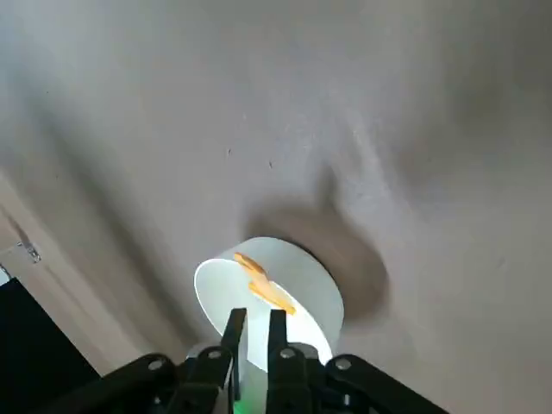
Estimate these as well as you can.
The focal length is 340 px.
| depth at the spot at pixel (122, 235) | 41.4 cm |
| the spot at pixel (510, 103) depth from viewpoint | 12.9 cm |
| the spot at pixel (159, 230) depth | 34.8 cm |
| the spot at pixel (216, 287) → the spot at pixel (139, 117) length | 15.1 cm |
| more distant of the spot at pixel (139, 117) / the spot at pixel (54, 356) | the spot at pixel (54, 356) |
